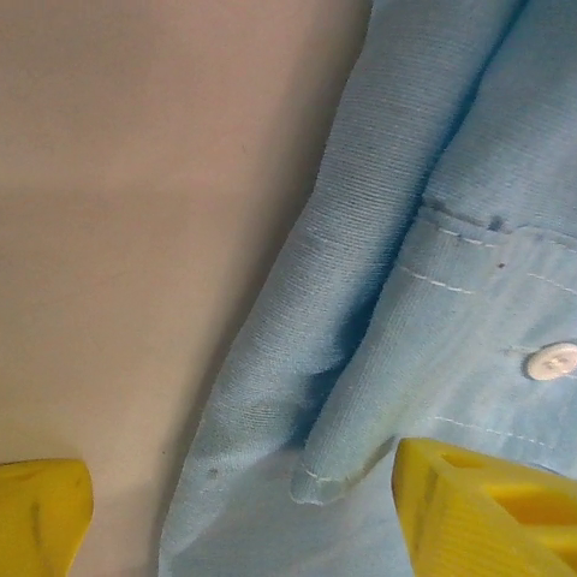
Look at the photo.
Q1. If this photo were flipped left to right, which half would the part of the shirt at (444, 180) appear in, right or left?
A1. left

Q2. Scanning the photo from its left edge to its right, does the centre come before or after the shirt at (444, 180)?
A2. before

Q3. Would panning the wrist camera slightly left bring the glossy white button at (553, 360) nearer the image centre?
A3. no

